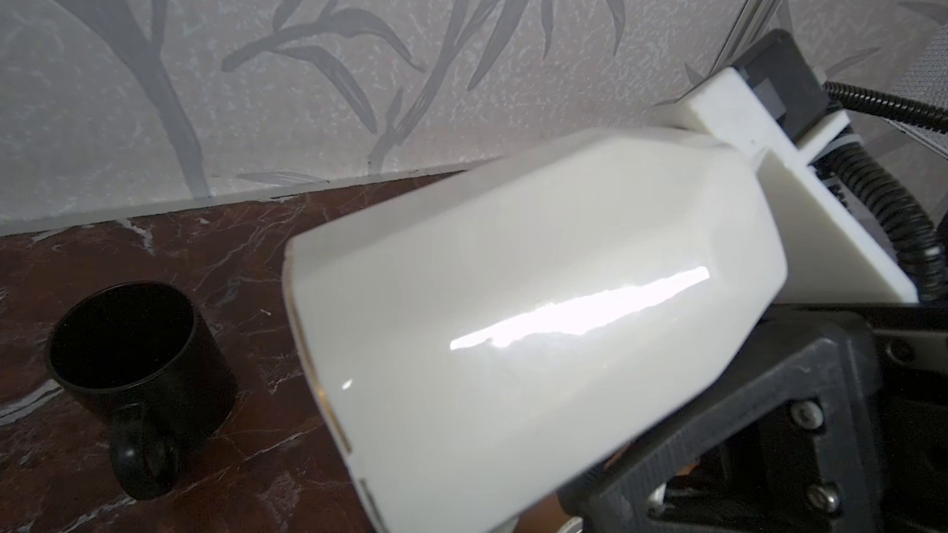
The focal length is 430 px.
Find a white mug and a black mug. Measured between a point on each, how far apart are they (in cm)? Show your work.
White mug: at (518, 309), depth ≈ 8.0 cm
Black mug: at (134, 357), depth ≈ 33.0 cm
Gap across the image ≈ 29.0 cm
Depth gap = 33.0 - 8.0 = 25.0 cm
Distance = √(gap across the image² + depth gap²) = √(29.0² + 25.0²) = 38.3 cm
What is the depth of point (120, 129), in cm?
42.9
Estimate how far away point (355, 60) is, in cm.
48.6
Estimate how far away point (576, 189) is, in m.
0.092
